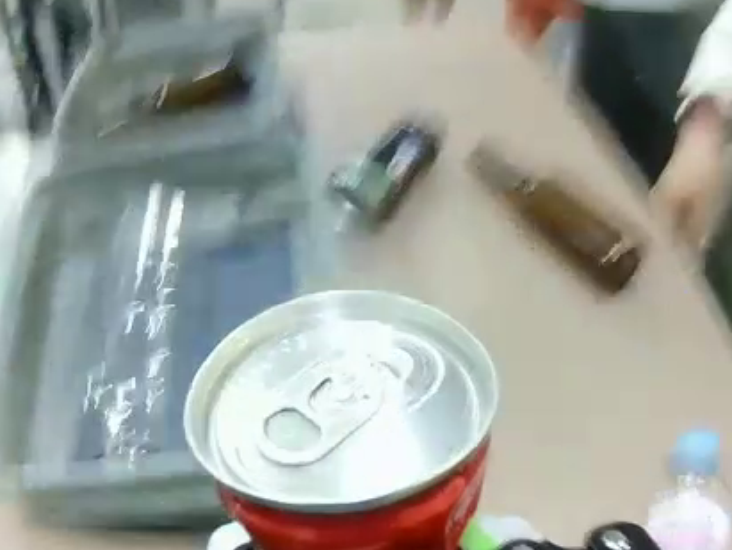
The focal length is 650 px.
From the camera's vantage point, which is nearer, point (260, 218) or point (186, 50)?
point (260, 218)

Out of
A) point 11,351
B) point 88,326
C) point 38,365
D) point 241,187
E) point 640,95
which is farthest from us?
point 640,95

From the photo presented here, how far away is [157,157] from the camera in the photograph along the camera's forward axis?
48.4 centimetres

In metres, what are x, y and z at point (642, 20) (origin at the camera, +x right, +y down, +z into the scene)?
(0.422, -0.392, 0.880)

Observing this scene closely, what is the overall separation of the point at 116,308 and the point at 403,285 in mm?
226

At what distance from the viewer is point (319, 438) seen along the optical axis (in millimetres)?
95

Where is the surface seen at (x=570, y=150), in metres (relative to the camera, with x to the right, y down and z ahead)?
(0.220, -0.135, 0.667)

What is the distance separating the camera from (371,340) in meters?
0.110

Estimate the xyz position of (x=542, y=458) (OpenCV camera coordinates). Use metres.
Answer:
(0.117, 0.119, 0.404)

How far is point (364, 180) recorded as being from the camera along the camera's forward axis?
1.767 feet

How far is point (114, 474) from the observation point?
0.293 metres

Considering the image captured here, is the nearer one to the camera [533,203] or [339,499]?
[339,499]

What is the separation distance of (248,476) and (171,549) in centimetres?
30.7

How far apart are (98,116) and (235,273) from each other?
1.079 feet

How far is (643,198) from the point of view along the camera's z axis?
61.3 centimetres

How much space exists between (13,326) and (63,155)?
16.8cm

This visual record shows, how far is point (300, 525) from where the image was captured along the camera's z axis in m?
0.088

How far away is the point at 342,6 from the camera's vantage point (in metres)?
2.363

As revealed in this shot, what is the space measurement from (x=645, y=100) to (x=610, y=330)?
2.059 ft

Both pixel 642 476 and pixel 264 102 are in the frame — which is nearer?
pixel 642 476

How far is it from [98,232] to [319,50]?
449 mm

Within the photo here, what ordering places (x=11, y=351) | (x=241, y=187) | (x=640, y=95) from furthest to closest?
(x=640, y=95)
(x=241, y=187)
(x=11, y=351)

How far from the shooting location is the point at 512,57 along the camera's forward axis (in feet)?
2.725
